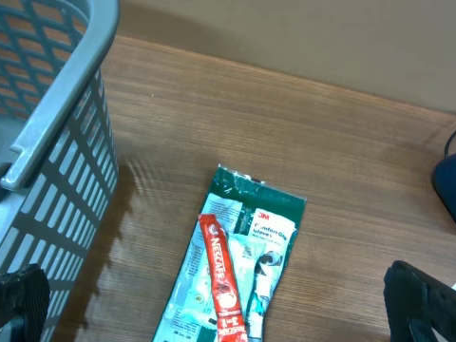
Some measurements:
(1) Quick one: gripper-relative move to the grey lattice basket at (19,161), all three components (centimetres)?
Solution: left: 10.0, up: 1.1, forward: 6.6
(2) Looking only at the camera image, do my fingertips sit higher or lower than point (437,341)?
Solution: higher
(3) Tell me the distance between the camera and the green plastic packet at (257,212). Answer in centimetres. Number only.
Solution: 43.2
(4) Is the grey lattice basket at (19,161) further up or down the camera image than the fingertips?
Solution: up
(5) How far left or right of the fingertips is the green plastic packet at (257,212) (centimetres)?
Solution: right: 4.6
